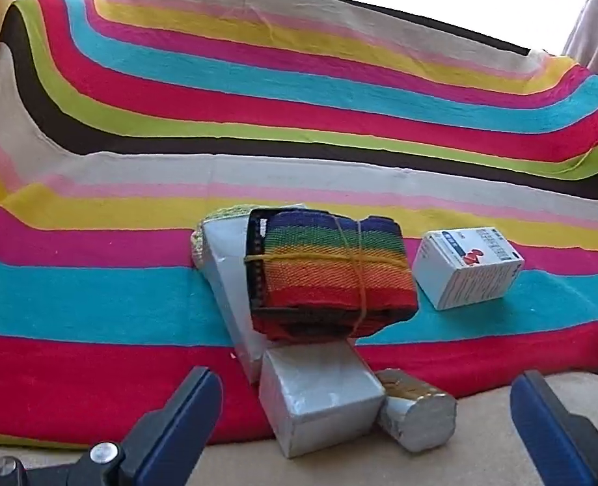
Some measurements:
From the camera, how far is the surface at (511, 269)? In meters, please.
0.252m

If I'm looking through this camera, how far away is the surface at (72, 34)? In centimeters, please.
39.1cm

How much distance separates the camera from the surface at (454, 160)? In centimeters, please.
46.6cm

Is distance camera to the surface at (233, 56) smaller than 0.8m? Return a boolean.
true

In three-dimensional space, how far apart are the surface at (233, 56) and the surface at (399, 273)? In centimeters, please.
45.7cm

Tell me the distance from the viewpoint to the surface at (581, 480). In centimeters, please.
5.5cm

